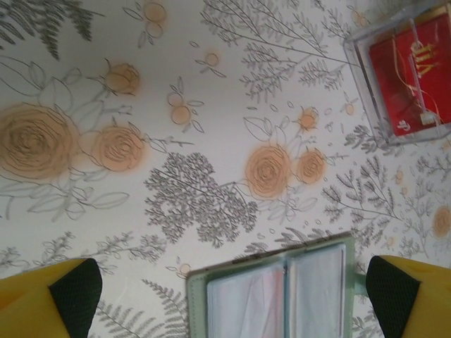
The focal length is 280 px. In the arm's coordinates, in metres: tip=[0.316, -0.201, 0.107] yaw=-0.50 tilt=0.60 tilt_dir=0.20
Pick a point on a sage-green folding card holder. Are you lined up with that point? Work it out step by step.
Sage-green folding card holder: at (199, 279)
Where the gripper would land, going straight down: (165, 214)
Offset right in the picture ≈ 0.022 m
Offset up in the picture ≈ -0.049 m
Picture right, in the arm's axes = (cos(yaw), sin(yaw)) = (cos(-0.50), sin(-0.50)) = (0.878, -0.479)
Picture up, in the arm's axes = (-sin(yaw), cos(yaw)) = (0.479, 0.878)
Move = offset right × picture right + offset up × picture up = 0.022 × (0.878, -0.479) + (-0.049) × (0.479, 0.878) = (-0.004, -0.054) m
New position = tip + move = (0.316, -0.201) + (-0.004, -0.054) = (0.312, -0.255) m
Distance to move = √((-0.004)² + (-0.054)²) = 0.054 m
Lined up (within 0.02 m)? 0.054 ≥ 0.02, so no
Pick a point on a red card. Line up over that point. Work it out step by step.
Red card: at (431, 55)
Where the gripper would land, going straight down: (165, 214)
Offset right in the picture ≈ 0.203 m
Offset up in the picture ≈ 0.111 m
Picture right, in the arm's axes = (cos(yaw), sin(yaw)) = (cos(-0.50), sin(-0.50)) = (0.878, -0.479)
Picture up, in the arm's axes = (-sin(yaw), cos(yaw)) = (0.479, 0.878)
Move = offset right × picture right + offset up × picture up = 0.203 × (0.878, -0.479) + 0.111 × (0.479, 0.878) = (0.231, 0.000) m
New position = tip + move = (0.316, -0.201) + (0.231, 0.000) = (0.547, -0.201) m
Distance to move = √(0.231² + 0.000²) = 0.231 m
Already lined up (within 0.02 m)? 0.231 ≥ 0.02, so no
